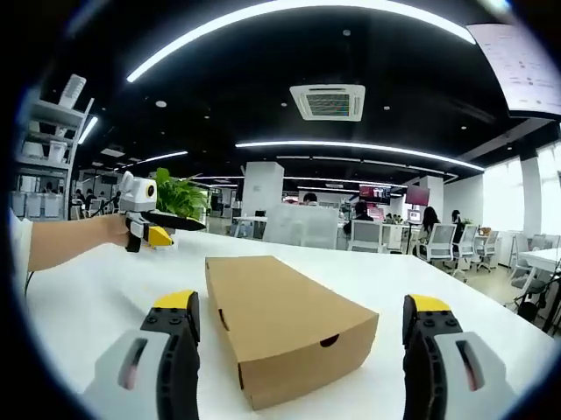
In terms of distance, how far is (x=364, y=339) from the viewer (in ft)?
0.526

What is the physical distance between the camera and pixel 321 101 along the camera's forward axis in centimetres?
215.5

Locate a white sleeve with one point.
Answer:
[20, 249]

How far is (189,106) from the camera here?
2448 millimetres

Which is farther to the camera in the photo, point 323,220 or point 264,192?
point 264,192

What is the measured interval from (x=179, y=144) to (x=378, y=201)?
488.6cm

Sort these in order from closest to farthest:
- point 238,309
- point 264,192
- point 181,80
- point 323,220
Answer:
point 238,309 < point 323,220 < point 181,80 < point 264,192

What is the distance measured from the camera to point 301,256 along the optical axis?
31.31 inches

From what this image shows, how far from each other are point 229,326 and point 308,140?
4004 mm

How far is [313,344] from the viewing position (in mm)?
124

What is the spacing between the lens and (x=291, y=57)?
61.21 inches

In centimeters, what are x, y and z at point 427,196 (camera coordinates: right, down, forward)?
(255.4, -32.6, 284.2)

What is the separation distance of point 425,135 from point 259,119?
128.17 inches

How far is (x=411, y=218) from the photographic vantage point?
2992mm

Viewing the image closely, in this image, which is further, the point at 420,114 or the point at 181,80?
the point at 420,114

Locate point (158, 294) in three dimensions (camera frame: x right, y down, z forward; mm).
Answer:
(-298, 178, 294)

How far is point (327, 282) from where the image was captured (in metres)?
0.505

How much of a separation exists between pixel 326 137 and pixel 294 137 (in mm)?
696
